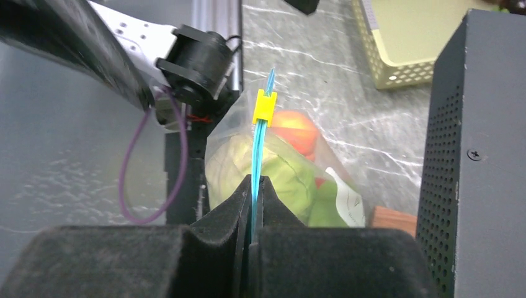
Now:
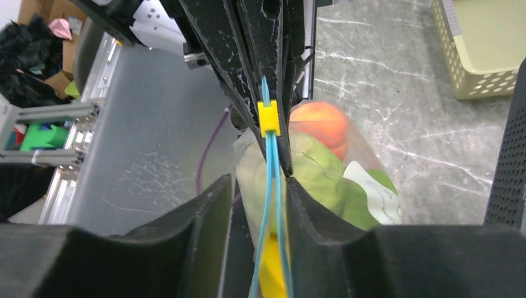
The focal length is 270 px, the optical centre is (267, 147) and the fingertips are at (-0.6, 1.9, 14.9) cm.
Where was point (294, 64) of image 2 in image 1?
[222, 55]
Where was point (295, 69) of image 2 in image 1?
[223, 60]
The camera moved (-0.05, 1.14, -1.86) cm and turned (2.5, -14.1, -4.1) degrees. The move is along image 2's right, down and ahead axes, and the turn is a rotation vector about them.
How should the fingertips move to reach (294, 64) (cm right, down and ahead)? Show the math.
In image 1: (222, 55)
Lens distortion: small
Without the rotation = (222, 55) rotated by (-2.5, 14.1, 4.1) degrees = (295, 68)
Disparity in y = 68 - 64 = 4 px, too small to triangulate
Estimated depth ≈ 18.4 cm
Right of the camera = (x - centre x) × depth / focal length = (294 - 267) × 18.4 / 270 = 1.8 cm
Down from the camera = (y - centre y) × depth / focal length = (64 - 147) × 18.4 / 270 = -5.7 cm
From the fingertips = (right, down, depth) - fingertips = (1.8, -5.7, 18.4) - (-0.6, 1.9, 14.9) = (2.4, -7.6, 3.5) cm
Between the fingers? no
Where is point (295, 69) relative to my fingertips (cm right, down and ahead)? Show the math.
In image 1: (223, 60)
Lens distortion: small
Without the rotation = (223, 60) rotated by (-2.5, 14.1, 4.1) degrees = (296, 73)
Disparity in y = 73 - 69 = 4 px, too small to triangulate
Estimated depth ≈ 18.2 cm
Right of the camera = (x - centre x) × depth / focal length = (295 - 267) × 18.2 / 270 = 1.9 cm
Down from the camera = (y - centre y) × depth / focal length = (69 - 147) × 18.2 / 270 = -5.3 cm
From the fingertips = (right, down, depth) - fingertips = (1.9, -5.3, 18.2) - (-0.6, 1.9, 14.9) = (2.5, -7.2, 3.3) cm
Between the fingers? no
